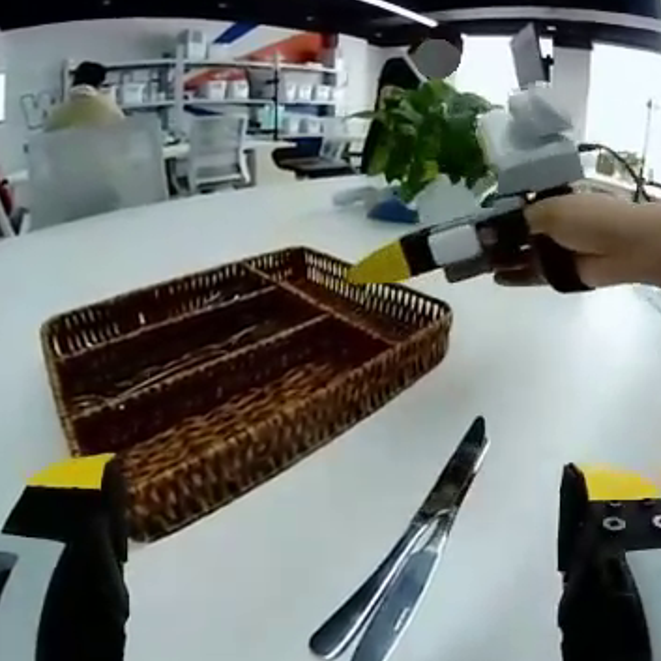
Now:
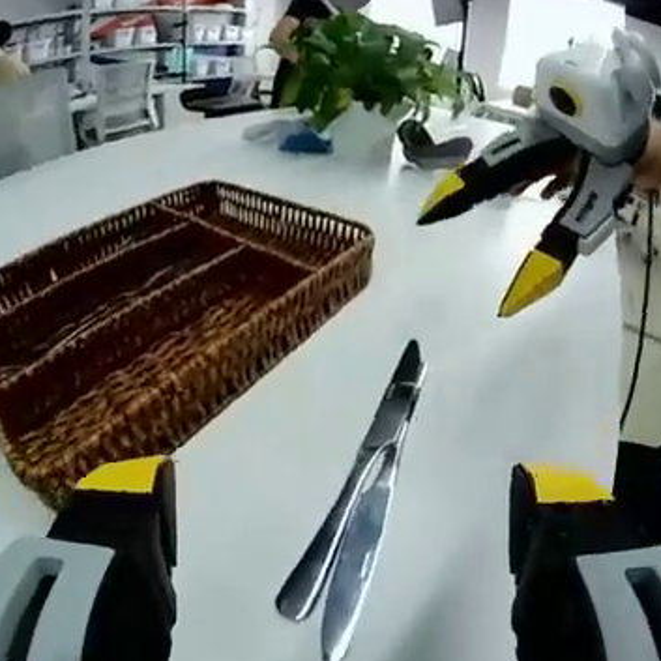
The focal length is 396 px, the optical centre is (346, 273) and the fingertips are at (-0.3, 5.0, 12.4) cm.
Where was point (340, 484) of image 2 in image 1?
[391, 545]
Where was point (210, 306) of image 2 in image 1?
[290, 368]
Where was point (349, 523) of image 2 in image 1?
[393, 579]
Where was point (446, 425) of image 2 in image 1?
[501, 500]
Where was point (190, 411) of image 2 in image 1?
[261, 462]
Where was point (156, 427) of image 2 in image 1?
[228, 473]
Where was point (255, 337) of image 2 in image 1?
[330, 402]
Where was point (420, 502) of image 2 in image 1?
[465, 565]
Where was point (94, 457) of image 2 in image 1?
[166, 490]
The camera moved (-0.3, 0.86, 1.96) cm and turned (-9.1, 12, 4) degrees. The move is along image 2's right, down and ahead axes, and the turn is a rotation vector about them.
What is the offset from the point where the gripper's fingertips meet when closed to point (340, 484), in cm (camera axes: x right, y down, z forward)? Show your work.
In image 1: (391, 545)
Lens distortion: too large to triangulate
Depth by eye ~ 20.1 cm
Right of the camera ~ -0.3 cm
Down from the camera ~ 11.9 cm
Offset = (right, down, depth) - fingertips = (-0.3, 11.9, 20.1) - (-0.3, 5.0, 12.4) = (0.0, 6.9, 7.7) cm
Between the fingers? no
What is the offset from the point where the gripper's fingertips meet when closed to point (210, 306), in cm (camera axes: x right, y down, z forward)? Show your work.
In image 1: (290, 368)
Lens distortion: small
Without the rotation = (290, 368) rotated by (9.1, -12, -4) degrees = (209, 313)
Disparity in y = 313 - 306 = 7 px, too small to triangulate
Depth by eye ~ 32.0 cm
Right of the camera ~ -11.5 cm
Down from the camera ~ 2.8 cm
Offset = (right, down, depth) - fingertips = (-11.5, 2.8, 32.0) - (-0.3, 5.0, 12.4) = (-11.2, -2.2, 19.6) cm
Between the fingers? no
